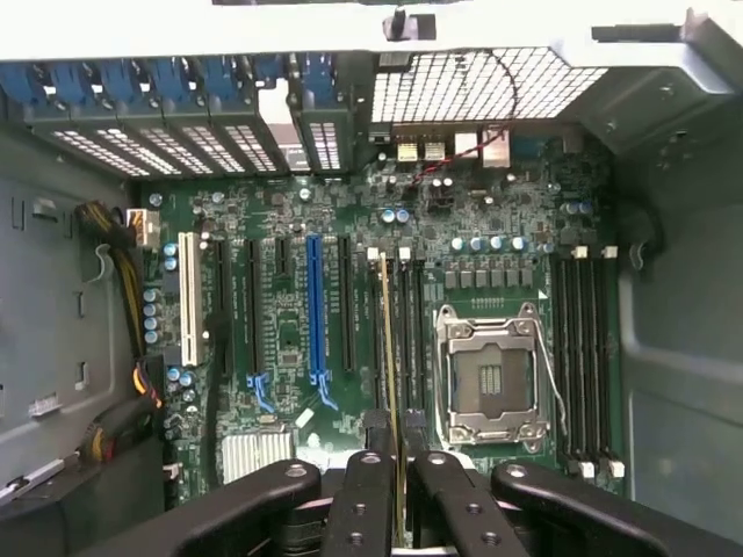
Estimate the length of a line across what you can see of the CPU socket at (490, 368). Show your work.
Physical size: about 8.4 cm
Edge pixels: (489, 318), (492, 442)
Size in the image = sqrt((492 - 489)^2 + (442 - 318)^2) = 124 px
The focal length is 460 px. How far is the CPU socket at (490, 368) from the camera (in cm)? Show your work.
Distance from the camera = focal length * physical size / size in the image = 460 * 8.4 / 124 = 31.2 cm
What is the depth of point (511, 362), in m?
0.310
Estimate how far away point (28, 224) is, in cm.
21.1
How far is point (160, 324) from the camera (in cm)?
30.5
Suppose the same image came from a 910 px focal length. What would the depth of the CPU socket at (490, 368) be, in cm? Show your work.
Distance from the camera = focal length * physical size / size in the image = 910 * 8.4 / 124 = 61.6 cm
